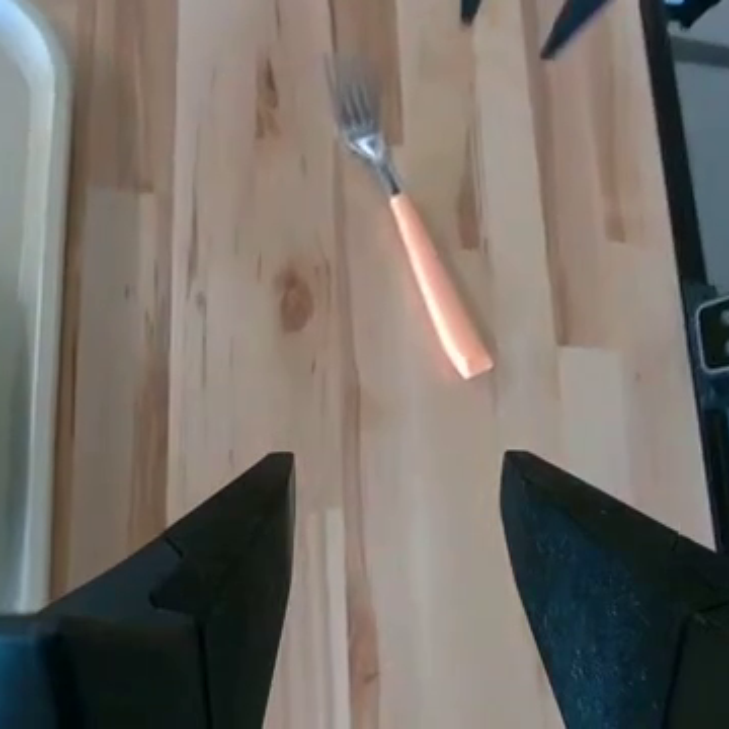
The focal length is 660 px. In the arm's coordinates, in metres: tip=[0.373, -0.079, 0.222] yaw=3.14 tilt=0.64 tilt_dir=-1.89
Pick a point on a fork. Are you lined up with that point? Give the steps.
Fork: pixel (401, 215)
Going straight down, the gripper lands at: (266, 525)
Error right in the picture ≈ 0.072 m
Error up in the picture ≈ 0.172 m
Picture right, in the arm's axes = (cos(yaw), sin(yaw)) = (cos(3.14), sin(3.14)) = (-1.000, 0.002)
Picture up, in the arm's axes = (-sin(yaw), cos(yaw)) = (-0.002, -1.000)
Move = error right × picture right + error up × picture up = 0.072 × (-1.000, 0.002) + 0.172 × (-0.002, -1.000) = (-0.072, -0.172) m
New position = tip + move = (0.373, -0.079) + (-0.072, -0.172) = (0.301, -0.251) m
Length of the move = √((-0.072)² + (-0.172)²) = 0.186 m
Lined up (within 0.02 m)? 0.186 ≥ 0.02, so no
